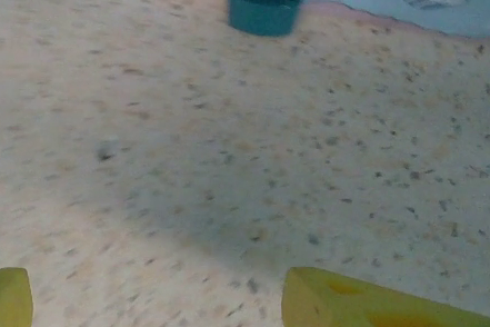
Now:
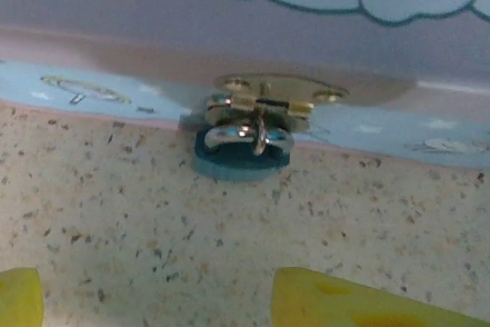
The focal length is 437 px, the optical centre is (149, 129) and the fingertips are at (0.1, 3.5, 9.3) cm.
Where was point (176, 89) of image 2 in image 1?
out of view
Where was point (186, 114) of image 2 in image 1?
out of view
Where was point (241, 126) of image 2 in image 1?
out of view
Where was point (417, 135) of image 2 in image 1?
out of view
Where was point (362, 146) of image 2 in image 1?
[369, 3]
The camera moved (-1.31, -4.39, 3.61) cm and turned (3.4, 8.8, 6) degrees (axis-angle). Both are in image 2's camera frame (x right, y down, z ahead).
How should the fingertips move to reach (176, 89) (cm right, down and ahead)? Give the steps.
Same point in image 1: out of view, so can't triangulate
Estimated depth: about 9.2 cm
Right of the camera = (x - centre x) * depth / focal length = (176 - 149) * 9.2 / 437 = 0.6 cm
Down from the camera = (y - centre y) * depth / focal length = (89 - 129) * 9.2 / 437 = -0.8 cm
Offset = (right, down, depth) - fingertips = (0.6, -0.8, 9.2) - (0.1, 3.5, 9.3) = (0.5, -4.3, -0.1) cm
Between the fingers? no
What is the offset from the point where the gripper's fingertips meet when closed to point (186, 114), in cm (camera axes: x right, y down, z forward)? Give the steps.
Same point in image 1: out of view, so can't triangulate
Estimated depth: about 11.5 cm
Right of the camera = (x - centre x) * depth / focal length = (186 - 149) * 11.5 / 437 = 1.0 cm
Down from the camera = (y - centre y) * depth / focal length = (114 - 129) * 11.5 / 437 = -0.4 cm
Offset = (right, down, depth) - fingertips = (1.0, -0.4, 11.5) - (0.1, 3.5, 9.3) = (0.9, -3.9, 2.2) cm
Between the fingers? no
